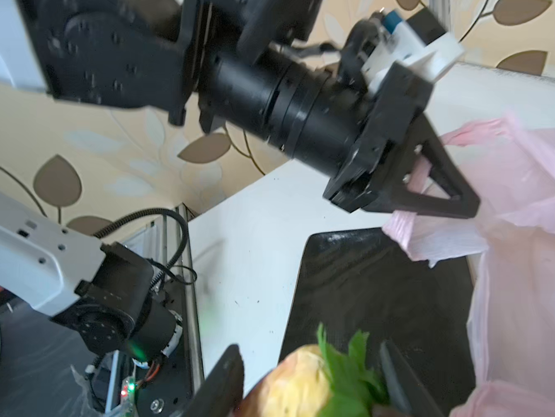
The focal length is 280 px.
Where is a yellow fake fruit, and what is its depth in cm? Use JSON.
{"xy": [275, 413], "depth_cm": 6.6}
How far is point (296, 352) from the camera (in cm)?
8.1
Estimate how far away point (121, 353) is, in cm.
37.7
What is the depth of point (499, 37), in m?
0.58
